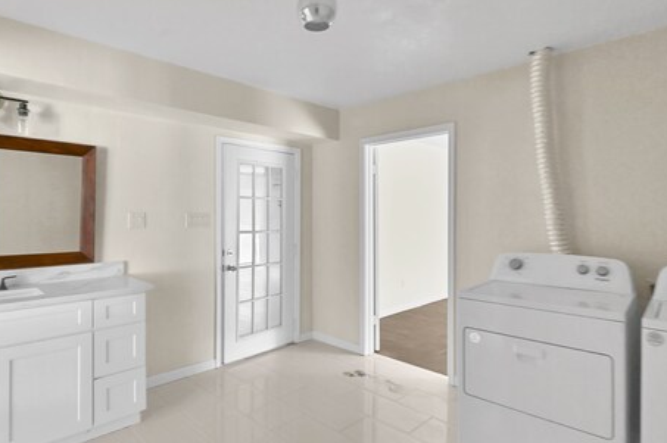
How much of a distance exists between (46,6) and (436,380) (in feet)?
11.5

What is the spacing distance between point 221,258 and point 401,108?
6.53 feet

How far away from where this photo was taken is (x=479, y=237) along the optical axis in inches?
121

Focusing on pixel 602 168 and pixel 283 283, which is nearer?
pixel 602 168

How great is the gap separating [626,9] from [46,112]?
3.30 metres

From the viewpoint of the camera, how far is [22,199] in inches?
92.4

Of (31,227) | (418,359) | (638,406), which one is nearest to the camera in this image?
(638,406)

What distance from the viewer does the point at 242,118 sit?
10.1 feet

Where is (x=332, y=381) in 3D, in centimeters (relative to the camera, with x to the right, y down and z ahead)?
(-2, 128, 316)

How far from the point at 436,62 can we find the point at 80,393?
3.01 metres

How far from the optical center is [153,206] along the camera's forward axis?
9.70ft

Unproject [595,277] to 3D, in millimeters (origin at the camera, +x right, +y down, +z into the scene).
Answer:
(1426, 314, 2347)

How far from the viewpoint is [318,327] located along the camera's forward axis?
4.16 meters

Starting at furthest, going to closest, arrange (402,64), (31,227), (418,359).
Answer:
(418,359) → (402,64) → (31,227)

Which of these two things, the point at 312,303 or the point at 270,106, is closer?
the point at 270,106

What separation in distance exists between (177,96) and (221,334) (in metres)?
1.96

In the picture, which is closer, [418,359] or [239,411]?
[239,411]

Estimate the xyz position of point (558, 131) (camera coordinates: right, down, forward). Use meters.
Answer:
(1.42, -0.56, 2.74)

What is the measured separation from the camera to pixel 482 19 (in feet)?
7.35

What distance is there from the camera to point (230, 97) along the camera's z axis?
301 cm

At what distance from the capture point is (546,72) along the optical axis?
264 cm

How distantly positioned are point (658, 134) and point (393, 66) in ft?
5.13

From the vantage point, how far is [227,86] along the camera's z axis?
300 cm
